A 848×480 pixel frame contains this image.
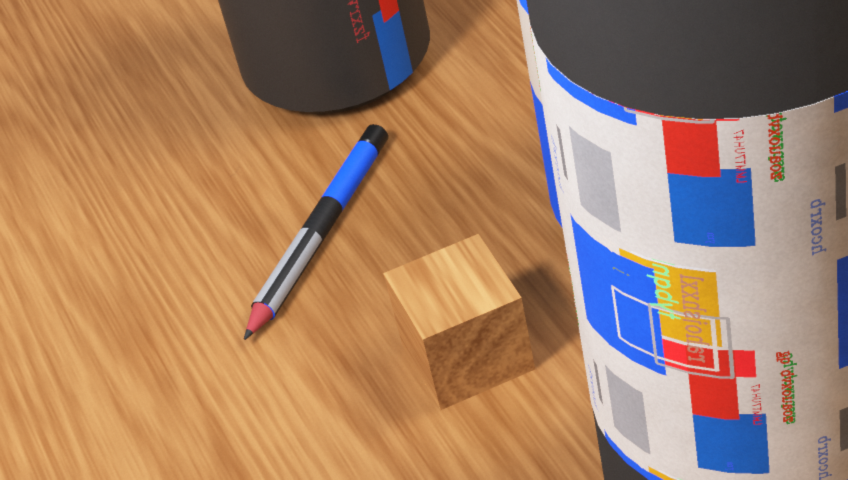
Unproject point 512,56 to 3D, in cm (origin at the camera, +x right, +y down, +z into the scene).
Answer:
(2.8, -5.9, 57.7)

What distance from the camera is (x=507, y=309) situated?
0.461 meters

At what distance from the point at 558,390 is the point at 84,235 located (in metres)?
0.164

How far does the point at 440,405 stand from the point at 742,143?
17.7 cm

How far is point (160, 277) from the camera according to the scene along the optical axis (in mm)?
530

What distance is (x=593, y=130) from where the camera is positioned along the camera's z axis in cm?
32.9

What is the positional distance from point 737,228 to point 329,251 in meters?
0.215

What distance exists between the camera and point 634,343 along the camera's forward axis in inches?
14.36

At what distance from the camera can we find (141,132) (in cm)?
58.1

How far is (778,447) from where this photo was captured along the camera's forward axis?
0.371 meters

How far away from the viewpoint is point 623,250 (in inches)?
13.63

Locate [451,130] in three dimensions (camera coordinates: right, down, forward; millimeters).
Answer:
(9, -34, 556)

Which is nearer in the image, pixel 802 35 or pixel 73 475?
pixel 802 35

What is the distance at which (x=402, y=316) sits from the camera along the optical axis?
473mm

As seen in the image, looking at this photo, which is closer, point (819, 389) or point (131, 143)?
point (819, 389)

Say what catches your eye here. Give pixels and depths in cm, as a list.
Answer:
- pen [316,228]: 52.4 cm

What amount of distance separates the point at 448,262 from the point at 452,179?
7.0 cm

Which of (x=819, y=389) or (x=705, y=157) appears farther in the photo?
(x=819, y=389)
